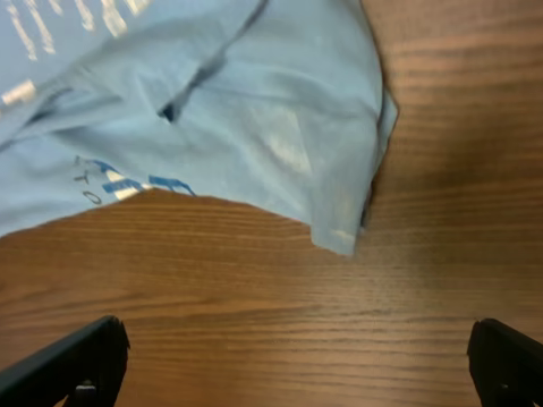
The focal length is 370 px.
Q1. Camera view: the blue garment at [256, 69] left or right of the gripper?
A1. Measured against the claw, the blue garment at [256, 69] lies left.

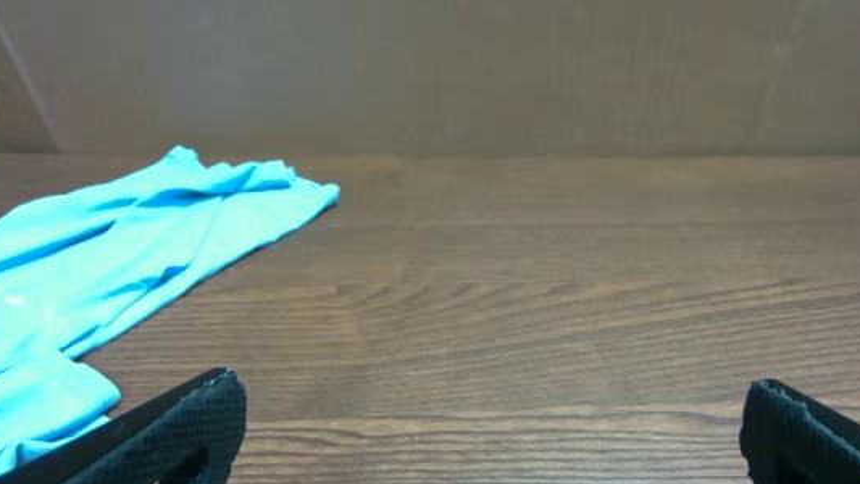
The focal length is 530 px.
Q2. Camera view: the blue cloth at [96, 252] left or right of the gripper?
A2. Measured against the claw, the blue cloth at [96, 252] lies left.

